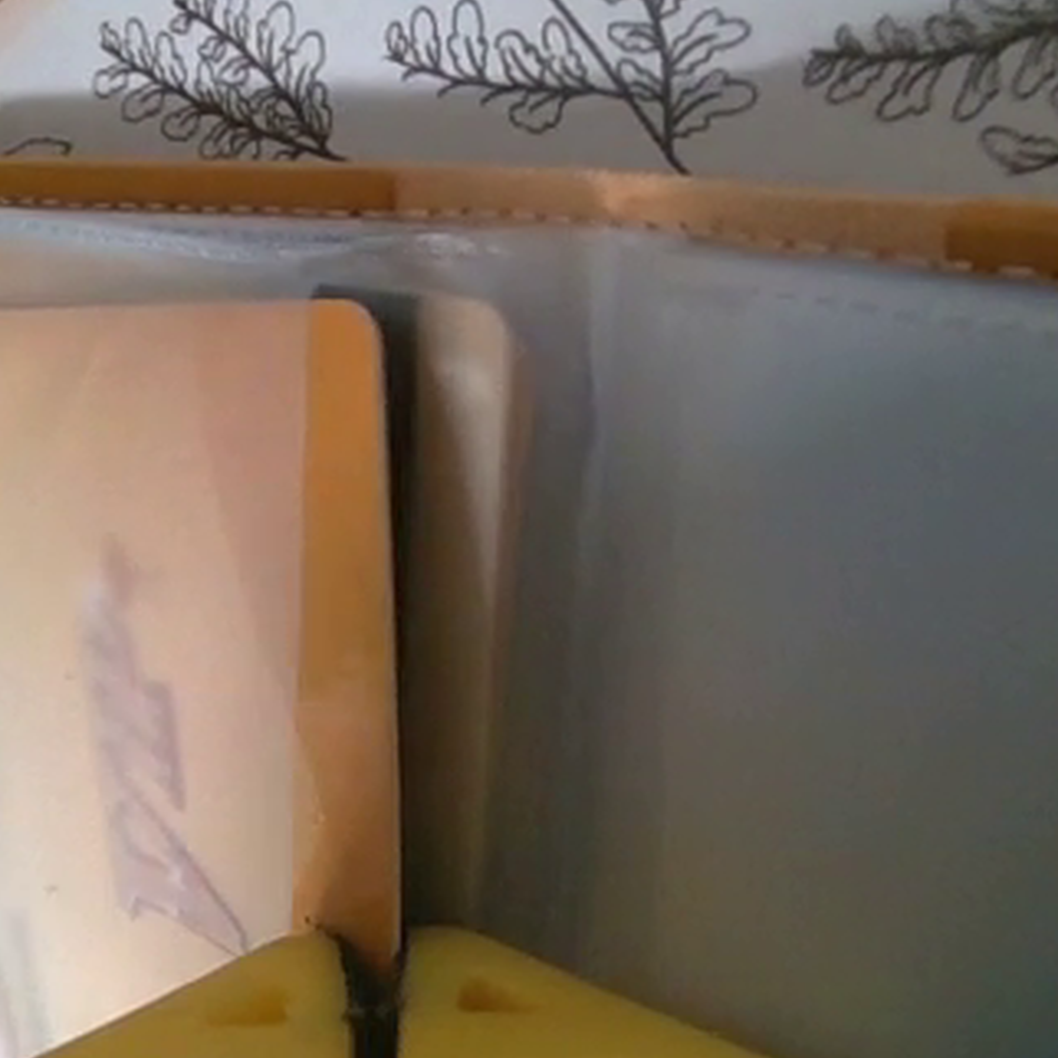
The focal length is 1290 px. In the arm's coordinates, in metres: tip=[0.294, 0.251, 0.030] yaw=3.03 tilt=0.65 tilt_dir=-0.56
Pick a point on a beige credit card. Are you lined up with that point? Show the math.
Beige credit card: pixel (142, 491)
Spot straight below the gripper: (482, 905)
Gap right in the picture ~ -0.020 m
Gap up in the picture ~ 0.036 m
Picture right, in the arm's axes = (cos(yaw), sin(yaw)) = (cos(3.03), sin(3.03)) = (-0.994, 0.111)
Picture up, in the arm's axes = (-sin(yaw), cos(yaw)) = (-0.111, -0.994)
Move = gap right * picture right + gap up * picture up = -0.020 * (-0.994, 0.111) + 0.036 * (-0.111, -0.994) = (0.016, -0.038) m
New position = tip + move = (0.294, 0.251) + (0.016, -0.038) = (0.310, 0.213) m
Distance to move = sqrt(0.016**2 + (-0.038)**2) = 0.041 m
Lined up (within 0.02 m)? 0.041 >= 0.02, so no
